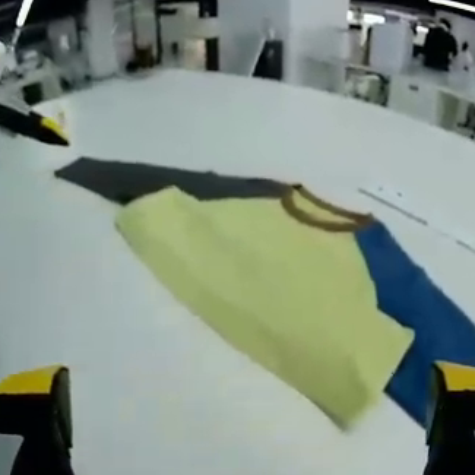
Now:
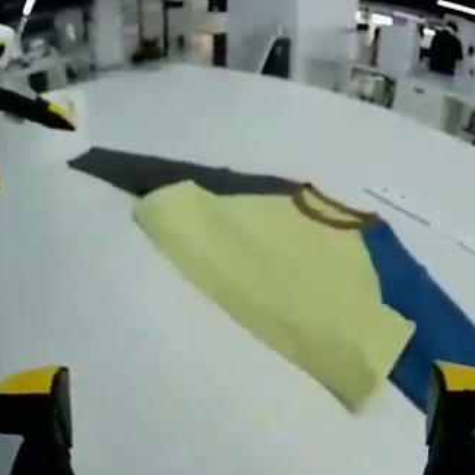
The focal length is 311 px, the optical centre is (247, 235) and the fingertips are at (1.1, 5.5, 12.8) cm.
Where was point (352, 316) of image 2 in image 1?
[345, 323]
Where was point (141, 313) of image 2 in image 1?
[120, 325]
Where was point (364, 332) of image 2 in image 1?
[357, 340]
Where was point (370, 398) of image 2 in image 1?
[363, 414]
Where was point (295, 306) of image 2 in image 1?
[283, 315]
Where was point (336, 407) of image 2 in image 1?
[327, 425]
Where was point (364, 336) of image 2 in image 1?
[357, 345]
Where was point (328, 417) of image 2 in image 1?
[319, 433]
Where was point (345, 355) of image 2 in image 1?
[335, 365]
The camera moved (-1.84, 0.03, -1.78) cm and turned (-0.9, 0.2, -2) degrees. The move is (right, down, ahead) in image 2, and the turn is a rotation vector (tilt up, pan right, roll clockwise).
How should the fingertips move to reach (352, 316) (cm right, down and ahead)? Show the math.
Same point in image 1: (345, 323)
Lens distortion: too large to triangulate
Depth: about 28.7 cm
Right of the camera: about 10.4 cm
Down from the camera: about 8.0 cm
From the fingertips = (right, down, depth) - fingertips = (10.4, 8.0, 28.7) - (1.1, 5.5, 12.8) = (9.3, 2.5, 15.9) cm
Is that point where the fingertips would close? no
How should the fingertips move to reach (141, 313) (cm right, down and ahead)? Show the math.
Same point in image 1: (120, 325)
Lens distortion: too large to triangulate
Depth: about 28.6 cm
Right of the camera: about -10.5 cm
Down from the camera: about 7.7 cm
From the fingertips = (right, down, depth) - fingertips = (-10.5, 7.7, 28.6) - (1.1, 5.5, 12.8) = (-11.6, 2.2, 15.8) cm
Is that point where the fingertips would close? no
